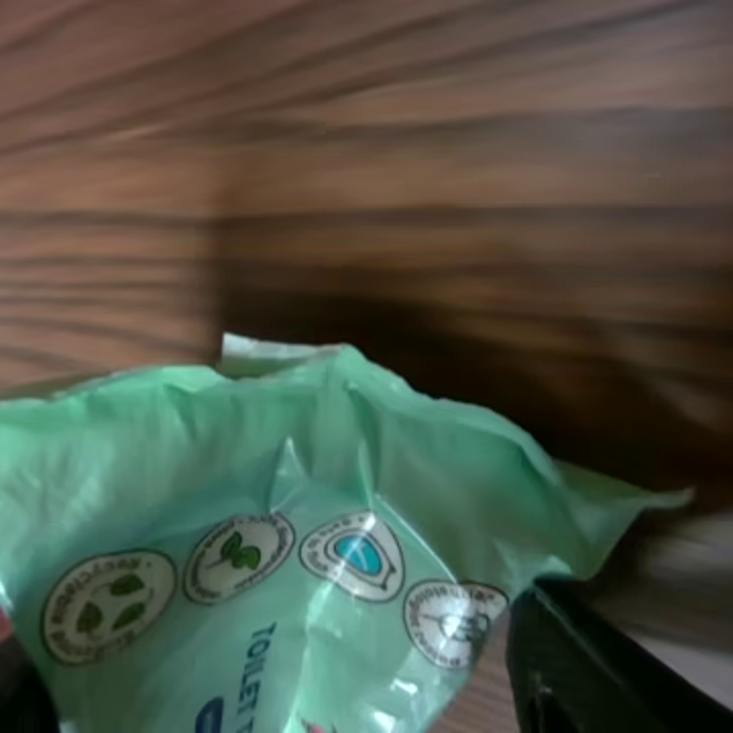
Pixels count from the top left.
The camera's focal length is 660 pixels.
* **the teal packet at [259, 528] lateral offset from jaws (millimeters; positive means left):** 6
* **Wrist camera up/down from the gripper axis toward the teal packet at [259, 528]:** up
